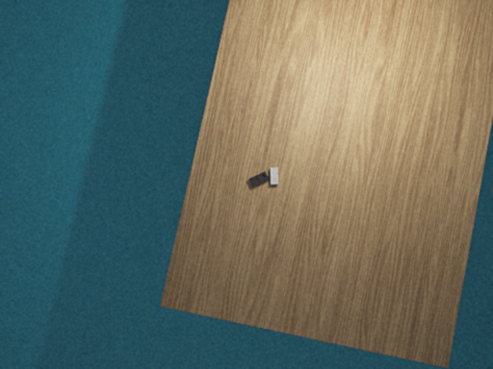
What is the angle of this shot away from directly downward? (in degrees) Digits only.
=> 3
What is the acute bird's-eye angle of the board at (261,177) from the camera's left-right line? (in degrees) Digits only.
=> 25
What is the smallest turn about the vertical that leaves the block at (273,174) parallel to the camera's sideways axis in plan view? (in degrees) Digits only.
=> 88
